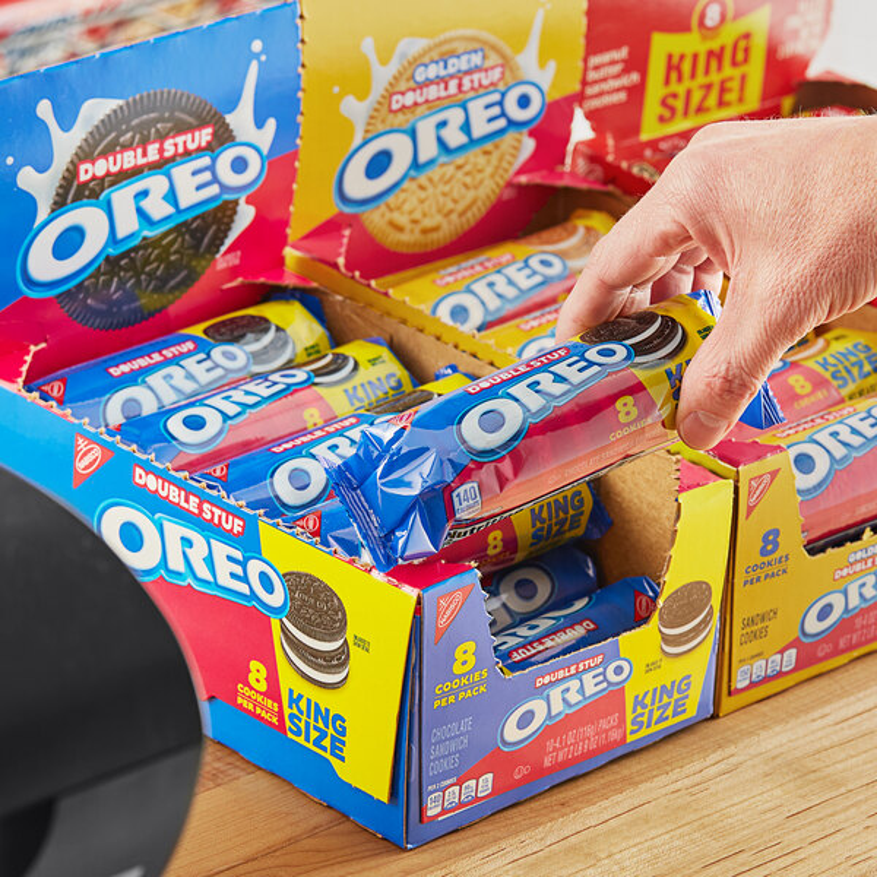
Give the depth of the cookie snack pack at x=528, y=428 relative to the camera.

approx. 75.0 cm

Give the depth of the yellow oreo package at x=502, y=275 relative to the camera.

approx. 104.0 cm

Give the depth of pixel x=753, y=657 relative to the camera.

approx. 84.6 cm

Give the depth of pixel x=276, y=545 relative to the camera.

approx. 76.3 cm

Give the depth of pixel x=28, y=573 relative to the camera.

approx. 52.5 cm

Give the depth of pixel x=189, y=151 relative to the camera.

approx. 91.1 cm

